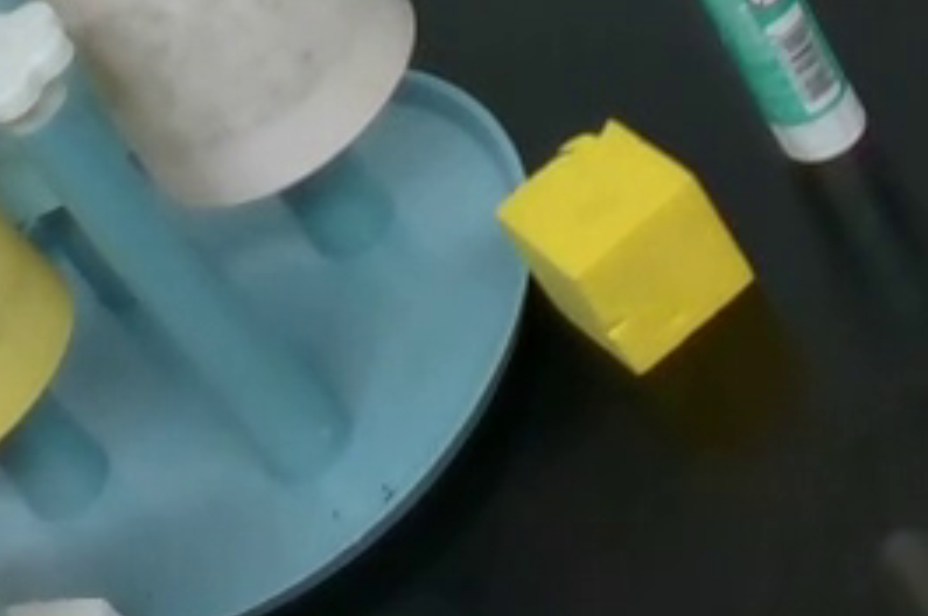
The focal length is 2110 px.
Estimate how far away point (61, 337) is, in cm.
39.6
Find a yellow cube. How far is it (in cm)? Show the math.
Position in the image: (618, 232)
Endpoints: (554, 159), (697, 326)
Size in pixels = √((697 - 554)² + (326 - 159)²) = 220 px
Actual size ≈ 4.1 cm
Depth = focal length × actual size / size in pixels = 2110 × 4.1 / 220 = 39.3 cm
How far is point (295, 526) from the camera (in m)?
0.410
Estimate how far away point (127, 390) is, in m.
0.459
